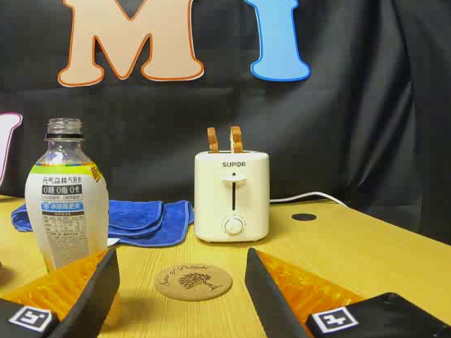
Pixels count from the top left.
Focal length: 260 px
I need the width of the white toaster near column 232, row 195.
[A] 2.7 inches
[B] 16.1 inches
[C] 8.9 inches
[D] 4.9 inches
D
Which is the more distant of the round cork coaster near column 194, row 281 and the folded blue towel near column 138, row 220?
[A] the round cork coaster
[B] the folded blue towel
B
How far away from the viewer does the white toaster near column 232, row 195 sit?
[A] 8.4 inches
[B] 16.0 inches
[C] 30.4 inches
B
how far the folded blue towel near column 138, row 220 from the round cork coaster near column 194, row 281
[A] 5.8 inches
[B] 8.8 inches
B
